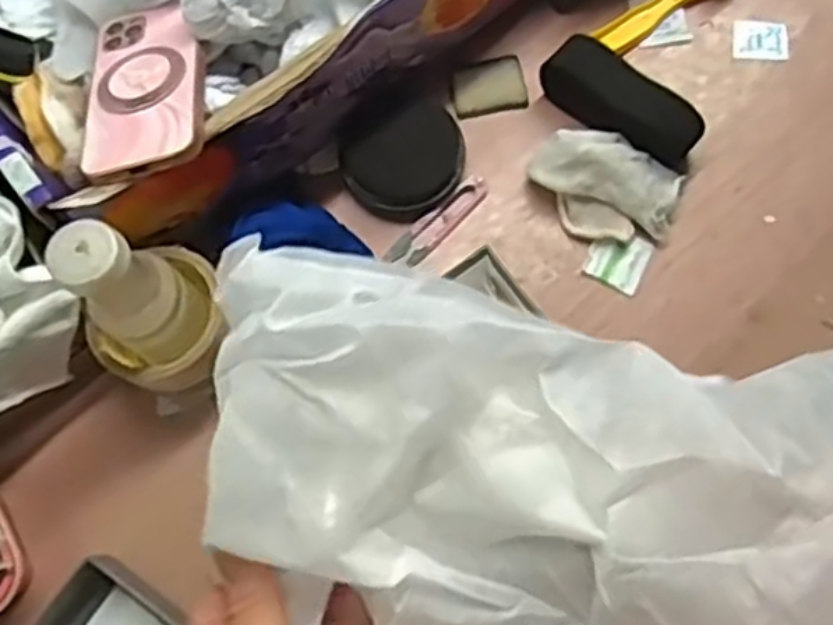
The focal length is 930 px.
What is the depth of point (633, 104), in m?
0.689
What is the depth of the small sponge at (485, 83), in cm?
74.4
